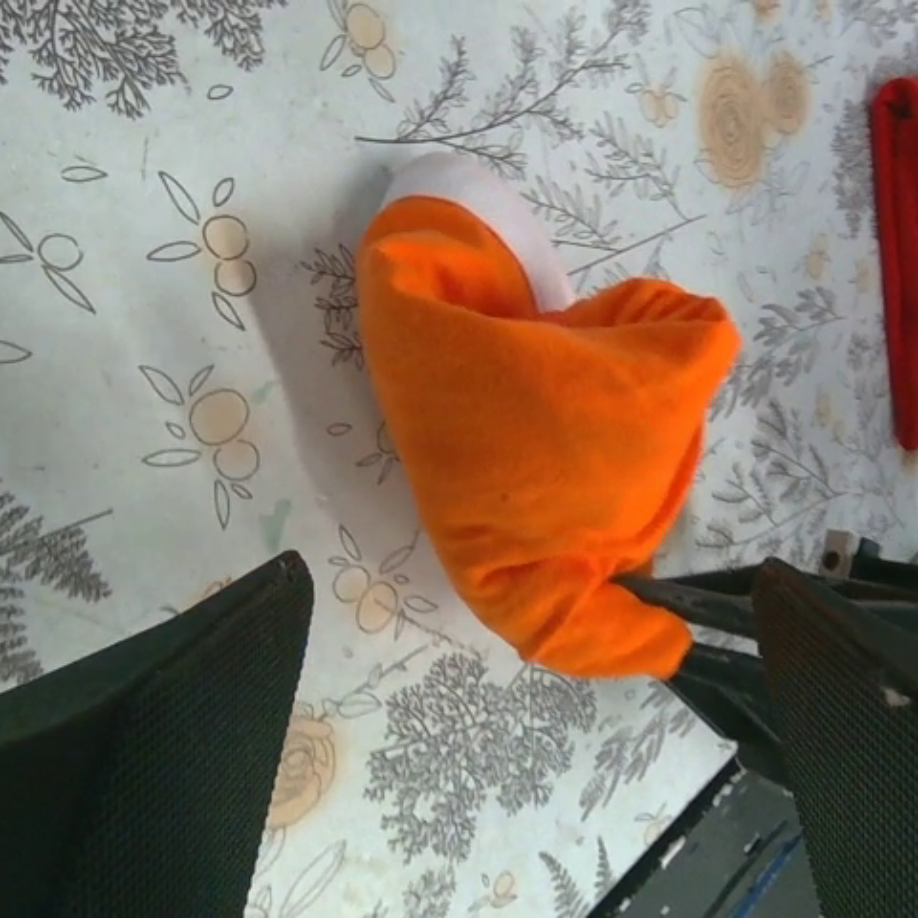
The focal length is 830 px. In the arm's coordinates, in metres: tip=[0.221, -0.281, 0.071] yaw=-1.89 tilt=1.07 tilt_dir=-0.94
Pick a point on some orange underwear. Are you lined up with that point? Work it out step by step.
Orange underwear: at (544, 461)
Spot straight below the gripper: (449, 553)
Error right in the picture ≈ 0.005 m
Error up in the picture ≈ 0.021 m
Picture right, in the arm's axes = (cos(yaw), sin(yaw)) = (cos(-1.89), sin(-1.89)) = (-0.314, -0.949)
Picture up, in the arm's axes = (-sin(yaw), cos(yaw)) = (0.949, -0.314)
Move = error right * picture right + error up * picture up = 0.005 * (-0.314, -0.949) + 0.021 * (0.949, -0.314) = (0.018, -0.011) m
Target = tip + move = (0.221, -0.281) + (0.018, -0.011) = (0.239, -0.292) m
Distance to move = sqrt(0.018^2 + (-0.011)^2) = 0.021 m
Lined up (within 0.02 m)? 0.021 >= 0.02, so no
